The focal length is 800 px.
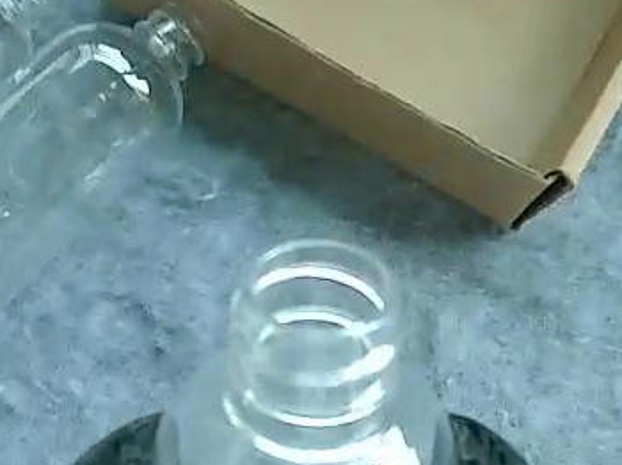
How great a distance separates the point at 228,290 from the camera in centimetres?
22.9

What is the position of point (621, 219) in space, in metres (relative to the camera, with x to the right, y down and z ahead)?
(0.097, -0.004, 0.250)

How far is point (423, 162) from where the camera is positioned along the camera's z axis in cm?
23.3

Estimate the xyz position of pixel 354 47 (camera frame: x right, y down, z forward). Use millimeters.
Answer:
(14, -59, 260)

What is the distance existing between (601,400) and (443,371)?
4.7 cm

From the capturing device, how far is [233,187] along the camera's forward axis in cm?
24.0

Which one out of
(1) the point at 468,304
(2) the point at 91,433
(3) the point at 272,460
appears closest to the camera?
(3) the point at 272,460

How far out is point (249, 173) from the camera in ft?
0.795

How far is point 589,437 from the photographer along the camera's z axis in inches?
8.81

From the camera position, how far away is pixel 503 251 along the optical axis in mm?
242

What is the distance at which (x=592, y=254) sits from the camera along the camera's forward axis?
0.244 metres

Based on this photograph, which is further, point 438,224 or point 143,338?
point 438,224

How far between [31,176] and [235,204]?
5.9cm

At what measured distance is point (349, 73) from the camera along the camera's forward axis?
21.3 cm

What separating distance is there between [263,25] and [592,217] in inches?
4.58

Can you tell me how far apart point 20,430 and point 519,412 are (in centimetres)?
13.7

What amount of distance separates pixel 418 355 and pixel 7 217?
12.3 centimetres

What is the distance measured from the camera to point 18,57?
0.815 ft

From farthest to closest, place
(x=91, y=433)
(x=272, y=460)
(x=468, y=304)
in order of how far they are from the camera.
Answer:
1. (x=468, y=304)
2. (x=91, y=433)
3. (x=272, y=460)

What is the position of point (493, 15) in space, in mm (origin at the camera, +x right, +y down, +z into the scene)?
(60, -72, 270)

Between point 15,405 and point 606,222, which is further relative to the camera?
point 606,222

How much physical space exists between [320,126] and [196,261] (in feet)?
0.189

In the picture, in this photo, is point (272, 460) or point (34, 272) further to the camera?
point (34, 272)
